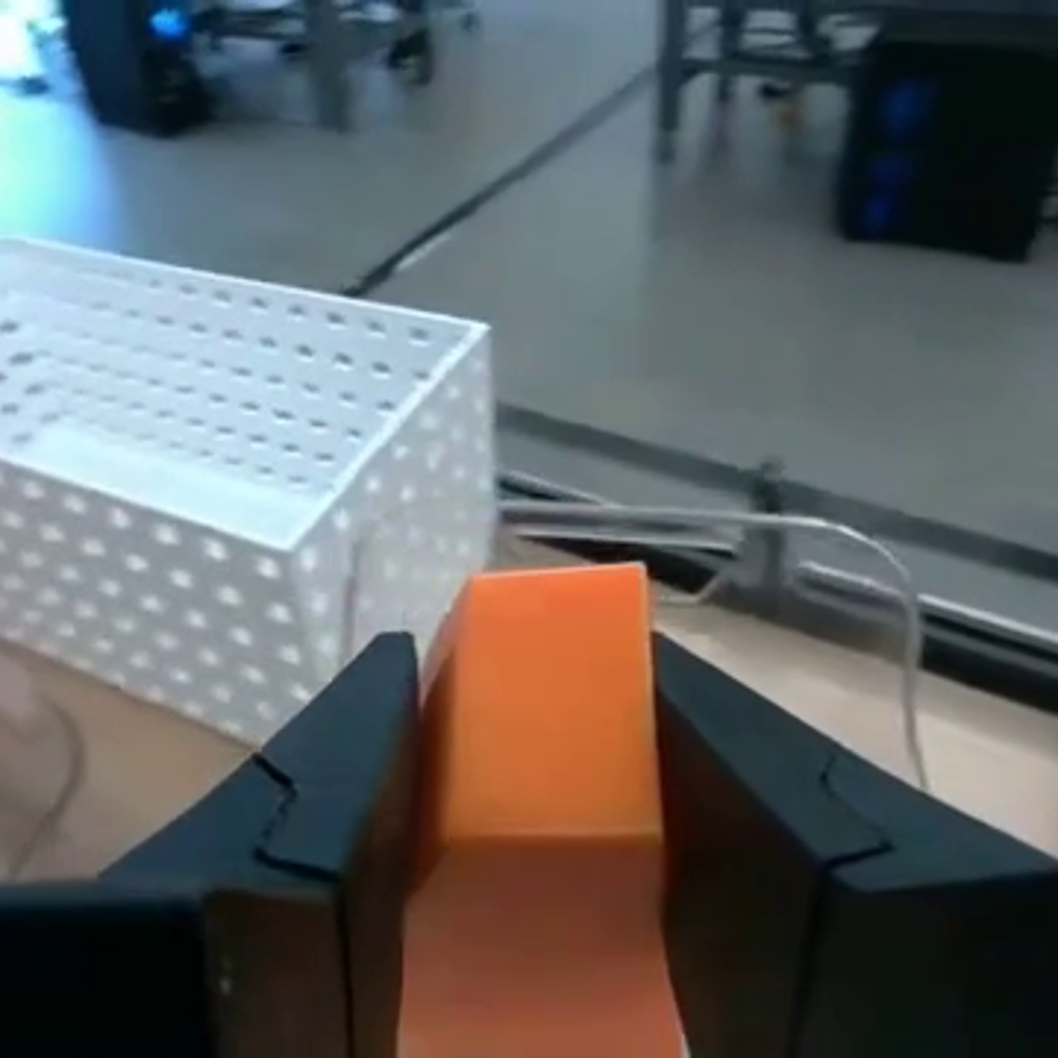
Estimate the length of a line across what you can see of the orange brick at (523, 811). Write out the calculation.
True size ≈ 2.1 cm
Edge pixels: (427, 811), (662, 811)
Size in pixels = 662 - 427 = 235 px
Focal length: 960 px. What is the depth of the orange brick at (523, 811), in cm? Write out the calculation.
Depth = focal length × true size / size in pixels = 960 × 2.1 / 235 = 8.6 cm
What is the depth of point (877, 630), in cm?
39.2
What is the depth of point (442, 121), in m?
3.50
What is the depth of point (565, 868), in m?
0.09
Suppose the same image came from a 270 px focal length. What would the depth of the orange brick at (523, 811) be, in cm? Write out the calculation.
Depth = focal length × true size / size in pixels = 270 × 2.1 / 235 = 2.4 cm
